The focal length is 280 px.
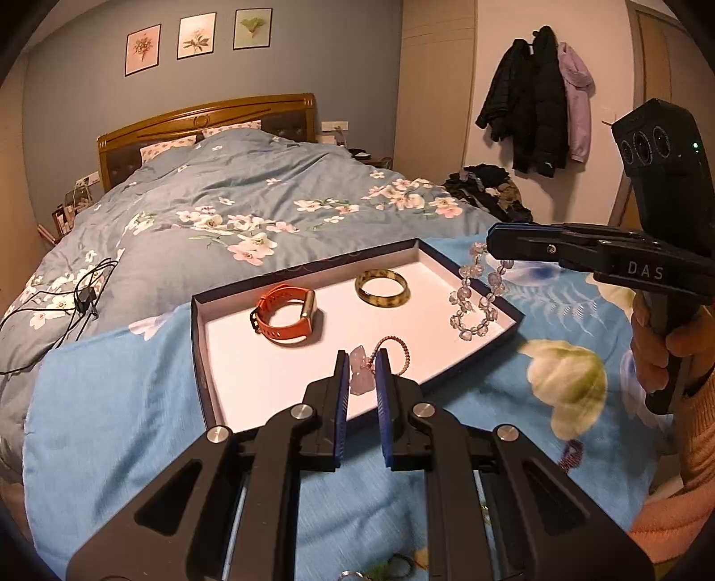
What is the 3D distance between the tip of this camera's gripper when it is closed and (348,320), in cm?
15.1

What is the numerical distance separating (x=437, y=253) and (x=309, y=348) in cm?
20.6

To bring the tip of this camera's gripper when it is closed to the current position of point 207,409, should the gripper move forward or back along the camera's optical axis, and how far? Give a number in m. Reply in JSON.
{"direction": "forward", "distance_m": 0.028}

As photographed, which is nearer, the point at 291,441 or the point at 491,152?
the point at 291,441

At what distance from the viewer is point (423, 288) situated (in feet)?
1.09

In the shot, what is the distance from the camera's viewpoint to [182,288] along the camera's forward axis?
0.40m

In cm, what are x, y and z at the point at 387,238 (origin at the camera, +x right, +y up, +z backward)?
(6.6, 11.7, -65.0)

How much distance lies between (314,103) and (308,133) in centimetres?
27.8

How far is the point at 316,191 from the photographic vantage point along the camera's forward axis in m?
0.98

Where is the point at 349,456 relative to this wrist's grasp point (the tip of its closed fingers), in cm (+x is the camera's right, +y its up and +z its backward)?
(-0.7, -8.4, -3.7)

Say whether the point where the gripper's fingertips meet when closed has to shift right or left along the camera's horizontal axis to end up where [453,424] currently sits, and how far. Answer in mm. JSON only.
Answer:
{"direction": "right", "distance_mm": 27}

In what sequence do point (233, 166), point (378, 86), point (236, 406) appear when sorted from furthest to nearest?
point (378, 86) > point (233, 166) > point (236, 406)

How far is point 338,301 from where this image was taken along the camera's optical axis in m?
0.30

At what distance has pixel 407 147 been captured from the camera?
2350 mm

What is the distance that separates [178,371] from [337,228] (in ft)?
1.80

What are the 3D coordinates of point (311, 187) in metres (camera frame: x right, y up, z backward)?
(-0.188, 0.388, -1.005)

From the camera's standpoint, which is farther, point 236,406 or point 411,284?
point 411,284

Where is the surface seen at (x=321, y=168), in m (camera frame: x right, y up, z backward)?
(-0.175, 0.534, -1.146)

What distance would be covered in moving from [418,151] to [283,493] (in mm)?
2595

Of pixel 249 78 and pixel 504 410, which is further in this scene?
pixel 249 78

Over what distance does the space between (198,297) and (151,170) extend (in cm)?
170.0

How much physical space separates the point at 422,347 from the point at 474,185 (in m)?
1.61

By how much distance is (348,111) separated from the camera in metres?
2.09

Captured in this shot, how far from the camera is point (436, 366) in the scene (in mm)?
237

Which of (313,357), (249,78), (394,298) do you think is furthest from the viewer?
(249,78)

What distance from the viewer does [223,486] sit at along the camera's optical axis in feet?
0.16

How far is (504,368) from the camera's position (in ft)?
0.77
